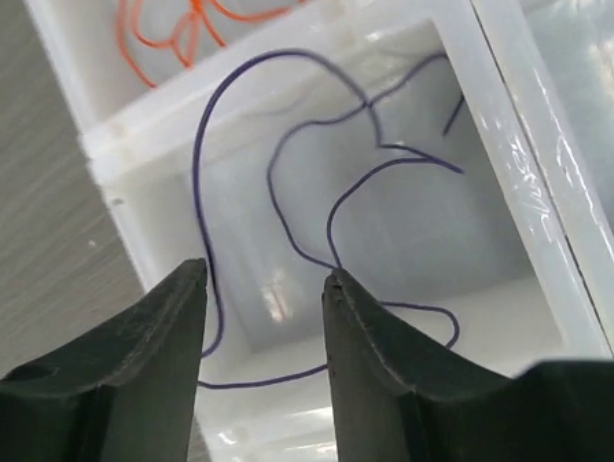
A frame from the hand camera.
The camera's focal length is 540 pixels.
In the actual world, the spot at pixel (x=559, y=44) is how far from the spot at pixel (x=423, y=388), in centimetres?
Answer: 18.6 cm.
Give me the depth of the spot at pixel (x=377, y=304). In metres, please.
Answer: 0.112 m.
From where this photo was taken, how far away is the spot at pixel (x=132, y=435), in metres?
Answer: 0.075 m.
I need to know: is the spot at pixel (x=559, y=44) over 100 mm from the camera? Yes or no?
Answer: Yes.
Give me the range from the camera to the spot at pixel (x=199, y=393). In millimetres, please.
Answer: 242 mm.
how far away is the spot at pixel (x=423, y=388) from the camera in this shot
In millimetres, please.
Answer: 66 mm.
